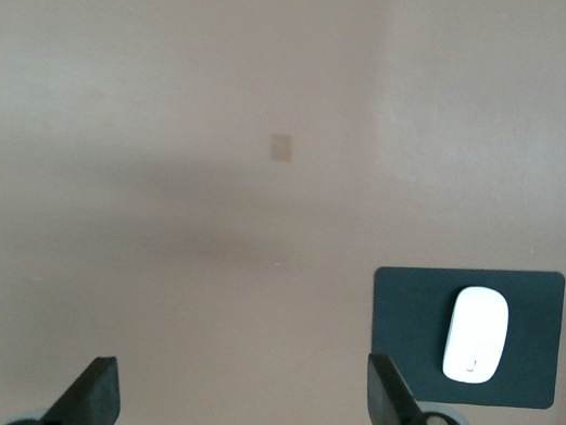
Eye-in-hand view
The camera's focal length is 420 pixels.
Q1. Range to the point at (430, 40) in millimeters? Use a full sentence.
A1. The z-distance from the camera to the point at (430, 40) is 436 mm.

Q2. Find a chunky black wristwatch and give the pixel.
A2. There isn't a chunky black wristwatch in this view.

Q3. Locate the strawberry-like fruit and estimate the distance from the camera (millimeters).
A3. I'd need a view that shows the strawberry-like fruit, and this one doesn't.

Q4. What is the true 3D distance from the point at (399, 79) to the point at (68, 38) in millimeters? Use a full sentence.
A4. The actual distance between the point at (399, 79) and the point at (68, 38) is close to 372 mm.

